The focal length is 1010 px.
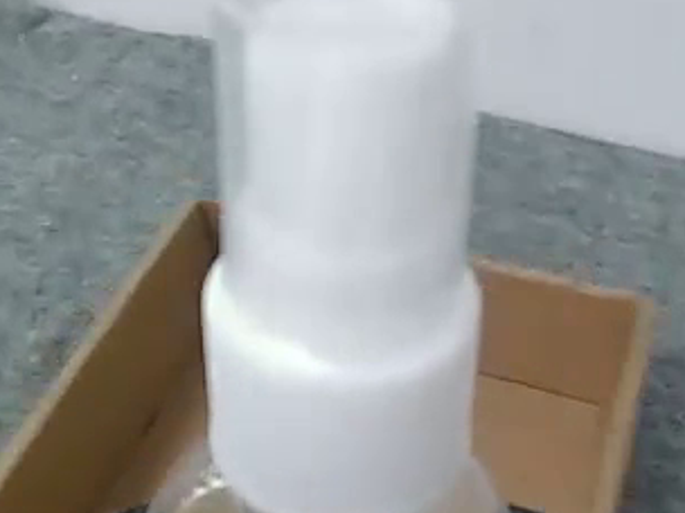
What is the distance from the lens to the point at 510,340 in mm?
327

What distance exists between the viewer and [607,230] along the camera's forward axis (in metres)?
0.395

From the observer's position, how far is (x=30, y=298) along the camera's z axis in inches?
15.04

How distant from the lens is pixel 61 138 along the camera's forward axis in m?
0.450

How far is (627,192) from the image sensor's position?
0.411 meters

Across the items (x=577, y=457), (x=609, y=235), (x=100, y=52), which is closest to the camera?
(x=577, y=457)

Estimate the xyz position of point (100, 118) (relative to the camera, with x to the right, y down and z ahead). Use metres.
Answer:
(-0.107, -0.061, 0.458)

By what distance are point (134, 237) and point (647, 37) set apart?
0.707 feet

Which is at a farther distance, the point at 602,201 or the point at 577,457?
the point at 602,201

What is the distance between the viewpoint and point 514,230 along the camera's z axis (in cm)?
39.7

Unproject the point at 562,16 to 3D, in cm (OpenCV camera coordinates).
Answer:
(8.8, -9.5, 41.1)

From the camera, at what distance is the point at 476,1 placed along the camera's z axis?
42.3cm

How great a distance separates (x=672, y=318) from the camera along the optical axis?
0.361m

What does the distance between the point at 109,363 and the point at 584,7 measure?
23.2 centimetres

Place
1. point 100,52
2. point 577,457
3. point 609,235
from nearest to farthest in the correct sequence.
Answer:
point 577,457, point 609,235, point 100,52

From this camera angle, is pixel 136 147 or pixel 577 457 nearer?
pixel 577 457

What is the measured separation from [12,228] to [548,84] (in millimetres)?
228

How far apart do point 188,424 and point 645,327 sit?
14.9cm

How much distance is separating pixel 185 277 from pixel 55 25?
233mm

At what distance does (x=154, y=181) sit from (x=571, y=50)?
17.9cm

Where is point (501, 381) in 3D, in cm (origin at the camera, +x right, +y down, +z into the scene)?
(5.4, 4.2, 34.0)

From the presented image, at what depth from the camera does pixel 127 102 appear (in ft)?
1.528
